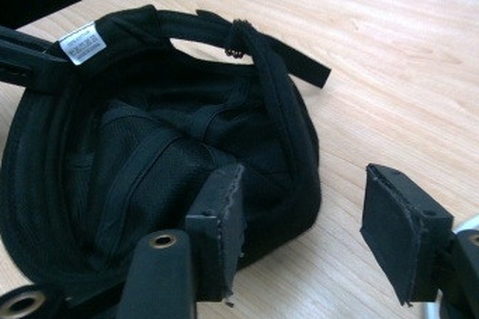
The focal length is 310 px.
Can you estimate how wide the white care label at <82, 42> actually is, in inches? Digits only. 0.9
